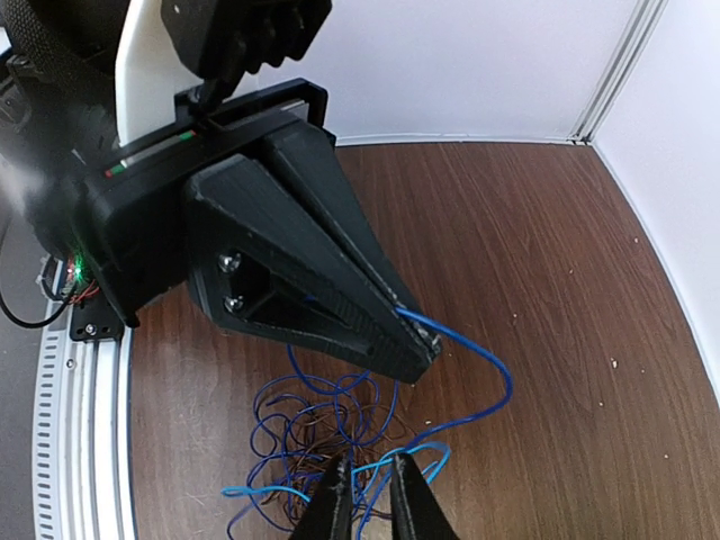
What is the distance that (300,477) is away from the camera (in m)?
0.297

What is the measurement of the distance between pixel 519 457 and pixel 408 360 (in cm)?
30.1

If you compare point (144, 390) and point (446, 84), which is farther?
point (446, 84)

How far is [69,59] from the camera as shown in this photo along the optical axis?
0.096m

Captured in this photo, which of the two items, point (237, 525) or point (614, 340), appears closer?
point (237, 525)

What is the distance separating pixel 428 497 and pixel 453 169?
1.578 ft

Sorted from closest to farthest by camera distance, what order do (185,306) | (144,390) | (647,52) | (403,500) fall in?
(403,500)
(144,390)
(185,306)
(647,52)

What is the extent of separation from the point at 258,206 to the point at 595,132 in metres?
0.714

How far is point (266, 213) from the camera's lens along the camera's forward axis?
0.302ft

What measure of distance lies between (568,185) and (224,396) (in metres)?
0.534

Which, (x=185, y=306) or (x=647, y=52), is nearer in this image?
(x=185, y=306)

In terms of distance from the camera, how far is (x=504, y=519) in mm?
285

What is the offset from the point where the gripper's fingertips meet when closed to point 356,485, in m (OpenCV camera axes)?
(-0.010, 0.136, 0.206)

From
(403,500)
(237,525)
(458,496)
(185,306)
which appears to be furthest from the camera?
(185,306)

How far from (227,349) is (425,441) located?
20.8 centimetres

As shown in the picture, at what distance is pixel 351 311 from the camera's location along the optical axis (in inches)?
3.79

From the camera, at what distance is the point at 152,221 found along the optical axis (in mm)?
88

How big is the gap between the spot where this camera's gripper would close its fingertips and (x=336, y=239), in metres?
0.064

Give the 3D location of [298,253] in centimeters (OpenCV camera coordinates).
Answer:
(-1.6, -0.3, 9.2)

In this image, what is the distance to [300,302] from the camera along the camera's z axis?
124mm

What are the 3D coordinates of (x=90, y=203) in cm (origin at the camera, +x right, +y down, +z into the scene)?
(-7.0, -1.6, 7.8)

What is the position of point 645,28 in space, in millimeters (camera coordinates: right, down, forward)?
(436, -373, 400)

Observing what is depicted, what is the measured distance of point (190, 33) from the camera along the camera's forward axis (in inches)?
2.47

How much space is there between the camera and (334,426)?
0.324 m

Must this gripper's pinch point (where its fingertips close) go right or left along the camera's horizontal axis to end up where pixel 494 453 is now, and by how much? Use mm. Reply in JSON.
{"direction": "right", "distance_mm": 120}

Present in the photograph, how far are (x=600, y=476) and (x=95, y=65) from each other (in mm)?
495

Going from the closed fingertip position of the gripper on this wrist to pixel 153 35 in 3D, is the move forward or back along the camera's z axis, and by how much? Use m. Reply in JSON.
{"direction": "back", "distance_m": 0.018}
